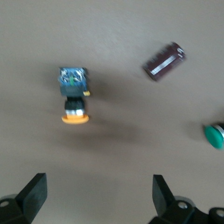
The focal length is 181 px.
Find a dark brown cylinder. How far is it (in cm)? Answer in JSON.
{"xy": [164, 62], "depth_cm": 24.1}
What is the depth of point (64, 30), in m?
0.25
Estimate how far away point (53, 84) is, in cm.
27.3
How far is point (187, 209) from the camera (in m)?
0.10
